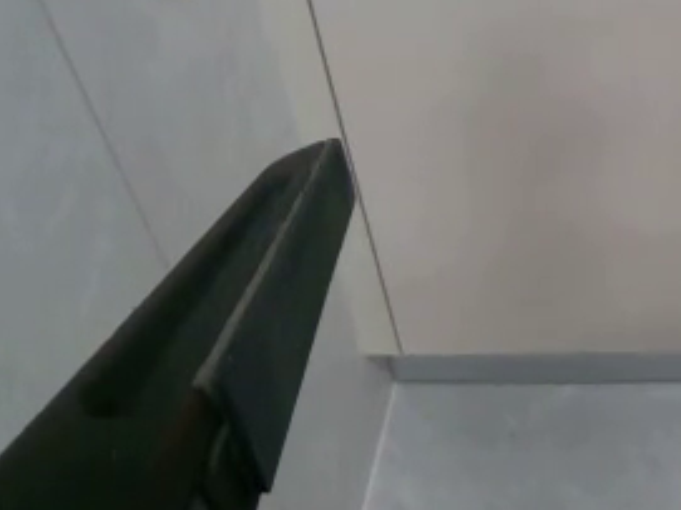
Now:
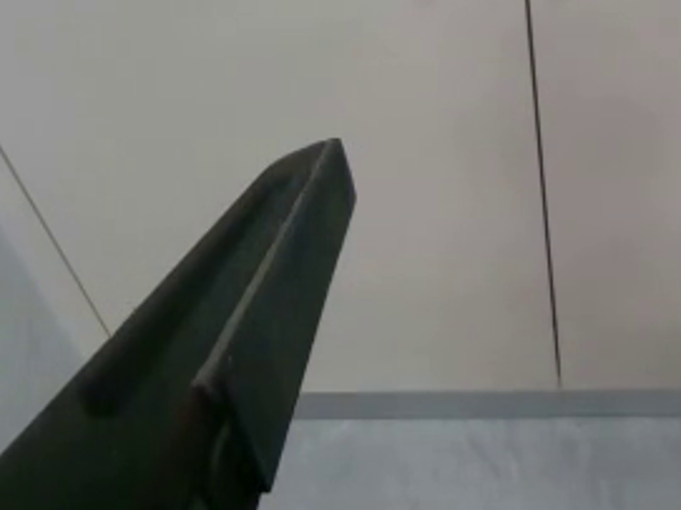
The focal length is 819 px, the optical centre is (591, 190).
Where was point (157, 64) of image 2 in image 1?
[517, 29]
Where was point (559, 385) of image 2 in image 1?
out of view
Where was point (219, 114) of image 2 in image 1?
[563, 78]
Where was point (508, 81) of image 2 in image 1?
out of view
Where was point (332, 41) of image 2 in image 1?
out of view
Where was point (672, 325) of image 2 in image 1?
out of view
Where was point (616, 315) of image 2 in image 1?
out of view
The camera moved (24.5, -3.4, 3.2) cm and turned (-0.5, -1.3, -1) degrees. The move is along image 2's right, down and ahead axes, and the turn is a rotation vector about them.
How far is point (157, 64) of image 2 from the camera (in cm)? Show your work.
In image 1: (517, 29)
Lens distortion: small
Corrected for the turn = (517, 29) rotated by (0.5, 1.3, 1) degrees = (538, 21)
Disparity in x = 538 - 157 = 381 px
Pixels from centre = 538 - 591 = -53 px
Depth = (focal length * move right - pixels from centre * move ahead) / disparity = (819 * 24.5 - (-53) * 3.2) / 381 = (20065.5 - (-169.6)) / 381 = 20235.1 / 381 = 53.1 cm
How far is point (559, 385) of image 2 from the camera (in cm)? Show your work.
In image 1: out of view, so can't triangulate
Estimated depth: about 73.8 cm
